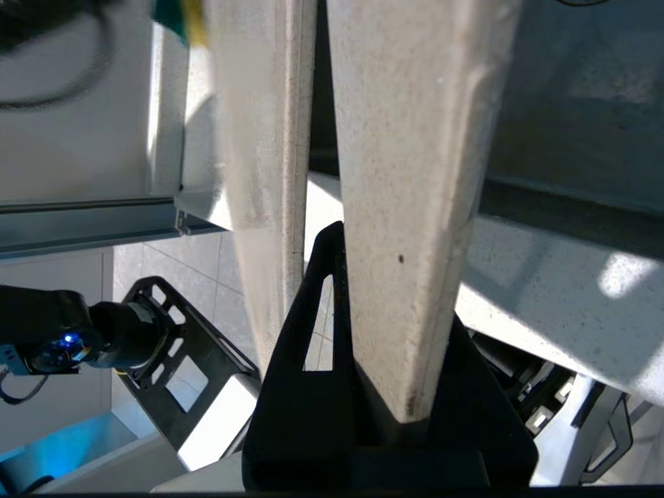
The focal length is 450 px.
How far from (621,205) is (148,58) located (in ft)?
1.942

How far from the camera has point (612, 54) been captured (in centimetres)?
47.7

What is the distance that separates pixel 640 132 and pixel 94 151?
24.94 inches

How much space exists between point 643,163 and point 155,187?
1.940 ft

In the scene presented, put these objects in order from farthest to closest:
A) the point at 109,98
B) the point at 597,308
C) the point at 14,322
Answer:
the point at 109,98 > the point at 14,322 > the point at 597,308

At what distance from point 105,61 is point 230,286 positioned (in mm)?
1417

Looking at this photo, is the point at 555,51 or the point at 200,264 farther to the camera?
the point at 200,264

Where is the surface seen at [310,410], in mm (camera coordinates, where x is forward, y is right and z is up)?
(78, -4, -28)

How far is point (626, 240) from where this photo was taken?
0.356m

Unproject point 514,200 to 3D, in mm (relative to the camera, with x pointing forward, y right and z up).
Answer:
(459, 185, 49)

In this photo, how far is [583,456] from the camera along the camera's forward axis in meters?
0.904

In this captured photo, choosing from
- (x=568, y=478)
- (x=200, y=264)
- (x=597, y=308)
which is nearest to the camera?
(x=597, y=308)

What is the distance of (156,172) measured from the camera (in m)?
0.611

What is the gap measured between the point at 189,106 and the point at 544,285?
1.618 ft

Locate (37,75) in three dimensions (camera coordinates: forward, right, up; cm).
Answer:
(49.2, -33.6, 19.9)

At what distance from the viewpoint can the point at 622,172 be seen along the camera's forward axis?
0.486 m

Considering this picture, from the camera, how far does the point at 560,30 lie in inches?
19.82

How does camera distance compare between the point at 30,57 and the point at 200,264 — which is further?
the point at 200,264

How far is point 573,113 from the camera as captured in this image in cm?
50.7

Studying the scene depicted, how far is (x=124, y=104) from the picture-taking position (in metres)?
0.568

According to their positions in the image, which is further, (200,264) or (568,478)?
(200,264)

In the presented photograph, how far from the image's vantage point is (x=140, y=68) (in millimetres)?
567

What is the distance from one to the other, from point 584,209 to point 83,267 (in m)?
2.385
